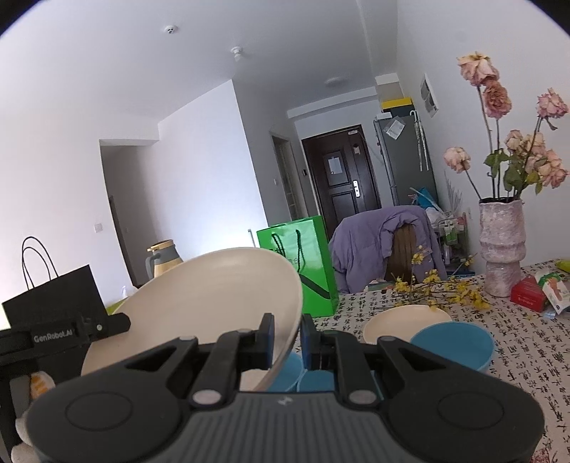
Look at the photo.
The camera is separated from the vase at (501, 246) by 486 mm.
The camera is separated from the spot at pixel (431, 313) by 550 mm.
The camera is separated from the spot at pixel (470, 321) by 491 mm.
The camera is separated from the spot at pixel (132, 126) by 2904 mm.
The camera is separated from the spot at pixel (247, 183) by 3104 mm.
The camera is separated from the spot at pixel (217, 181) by 3224 mm.
